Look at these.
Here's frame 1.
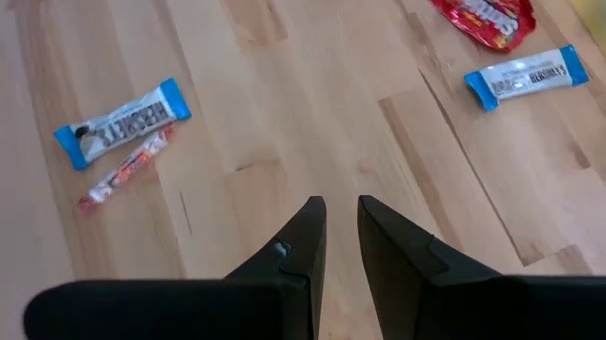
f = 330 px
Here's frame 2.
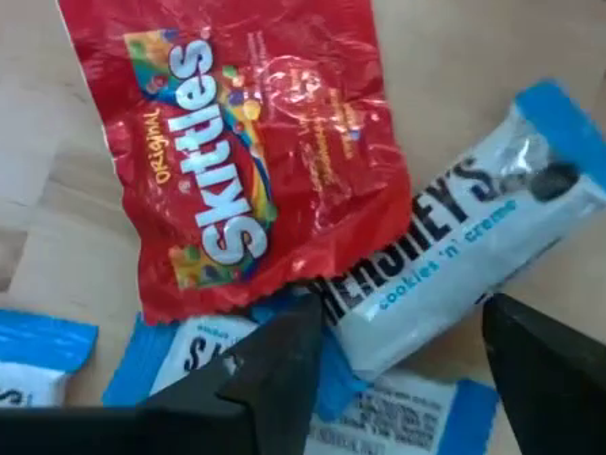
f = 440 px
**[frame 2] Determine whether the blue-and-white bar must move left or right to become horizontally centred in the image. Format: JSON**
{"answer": "left"}

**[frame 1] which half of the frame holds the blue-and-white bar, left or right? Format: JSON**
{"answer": "left"}

